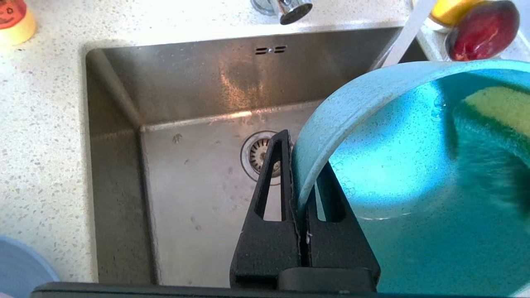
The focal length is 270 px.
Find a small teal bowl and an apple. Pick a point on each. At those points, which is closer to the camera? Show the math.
Small teal bowl: pixel (26, 271), depth ≈ 21.2 cm
Apple: pixel (483, 34), depth ≈ 38.4 cm
Compare the depths: 21.2 < 38.4
Closer to the camera: small teal bowl
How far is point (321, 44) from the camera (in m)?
0.44
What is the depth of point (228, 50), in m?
0.40
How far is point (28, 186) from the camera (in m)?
0.25
